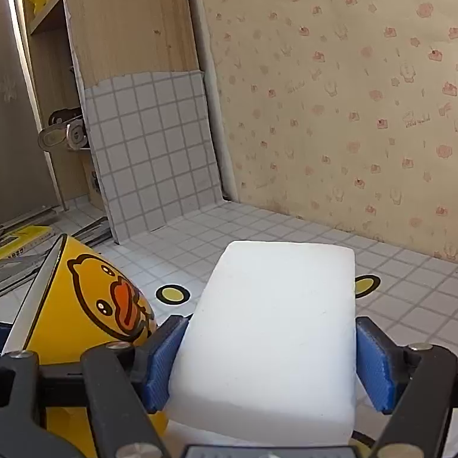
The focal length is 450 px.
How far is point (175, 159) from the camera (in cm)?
45.1
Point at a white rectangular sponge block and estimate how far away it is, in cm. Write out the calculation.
Pixel: (271, 338)
Endpoints: (183, 338), (355, 347)
Size in the image = √((355 − 183)² + (347 − 338)²) = 172 px
Actual size ≈ 5.0 cm
Distance from the camera = focal length × actual size ÷ size in the image = 450 × 5.0 ÷ 172 = 13.1 cm
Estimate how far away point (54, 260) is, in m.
0.14
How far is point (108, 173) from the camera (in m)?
0.41
